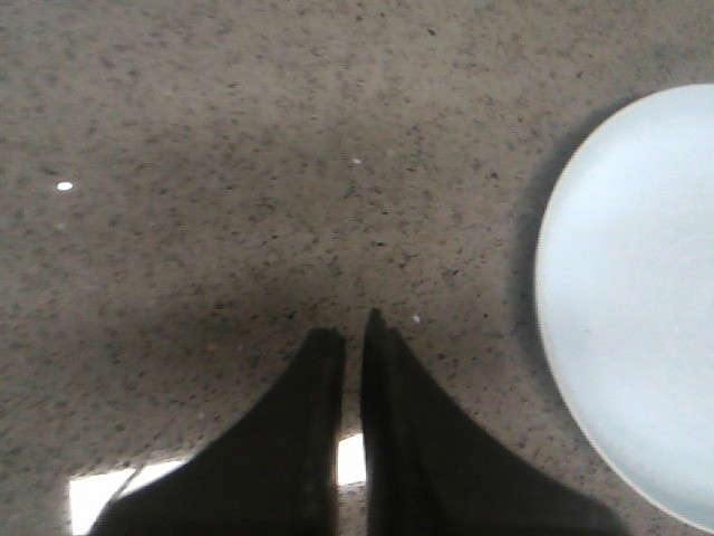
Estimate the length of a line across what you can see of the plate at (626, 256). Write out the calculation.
Physical size ~ 14.5 cm
Opposite edges: (624, 108), (624, 478)
Size in pixels = 478 - 108 = 370 px
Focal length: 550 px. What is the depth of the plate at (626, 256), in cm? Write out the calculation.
Depth = focal length * physical size / size in pixels = 550 * 14.5 / 370 = 21.6 cm
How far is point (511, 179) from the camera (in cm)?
23.8
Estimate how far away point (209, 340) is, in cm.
20.8
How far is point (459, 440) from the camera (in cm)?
7.4
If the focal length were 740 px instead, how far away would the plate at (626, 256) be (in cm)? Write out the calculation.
Depth = focal length * physical size / size in pixels = 740 * 14.5 / 370 = 29.0 cm
